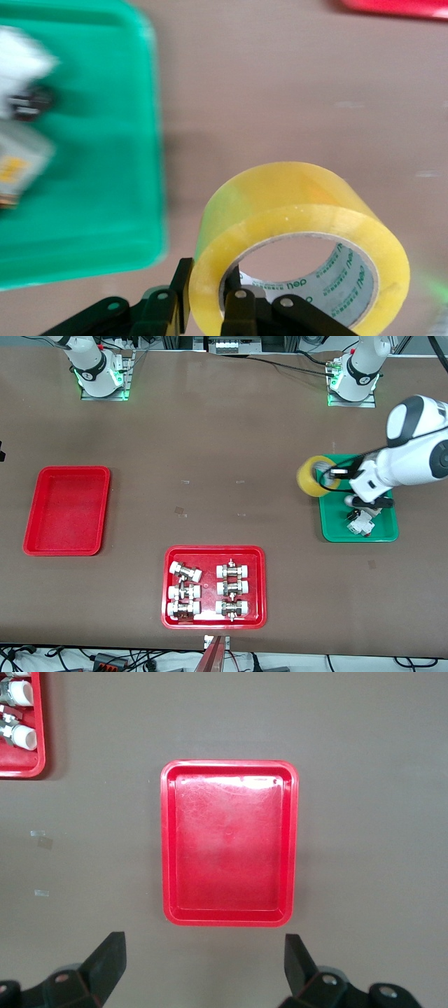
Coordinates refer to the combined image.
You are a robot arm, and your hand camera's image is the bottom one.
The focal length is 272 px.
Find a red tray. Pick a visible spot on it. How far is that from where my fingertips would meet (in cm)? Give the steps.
Where the fingertips would meet: pixel (207, 939), depth ≈ 16.4 cm
Red tray: pixel (167, 847), depth ≈ 53.7 cm
Ahead = object depth - fingertip depth = 53.7 - 16.4 = 37.3 cm
Right of the fingertips ≈ -10.4 cm
Down from the fingertips ≈ -4.7 cm
Total distance = √(ahead² + right² + down²) = √(37.3² + (-10.4)² + (-4.7)²) = 39.0 cm
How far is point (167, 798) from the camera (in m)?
0.524
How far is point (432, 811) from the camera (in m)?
0.545
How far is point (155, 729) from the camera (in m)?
0.536
